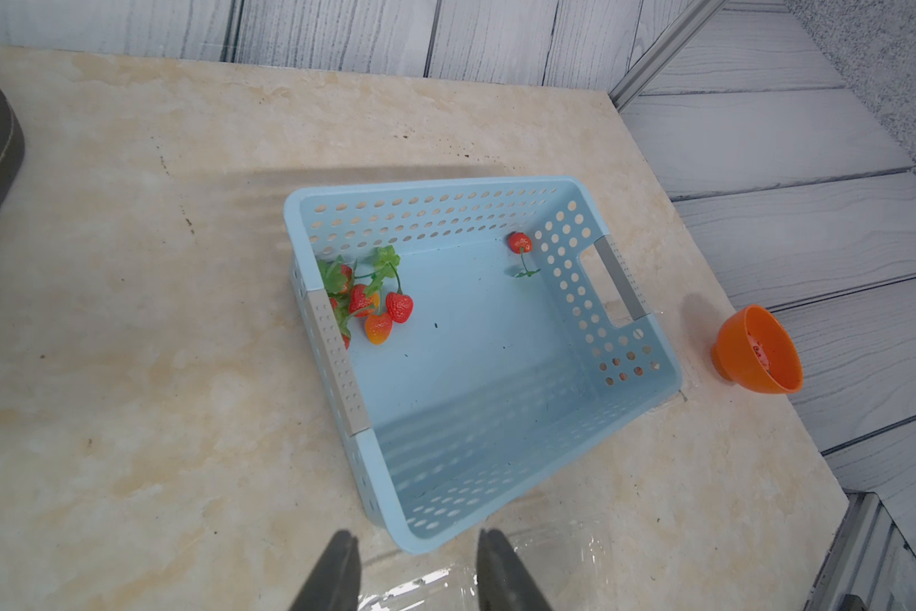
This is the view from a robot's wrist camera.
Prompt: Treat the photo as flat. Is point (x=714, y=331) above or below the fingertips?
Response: Above.

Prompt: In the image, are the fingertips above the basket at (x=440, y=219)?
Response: No.

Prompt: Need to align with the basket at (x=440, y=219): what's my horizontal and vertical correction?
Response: Right: 0.033 metres, up: 0.011 metres.

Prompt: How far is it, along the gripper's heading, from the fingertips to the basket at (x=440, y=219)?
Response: 0.266 metres.

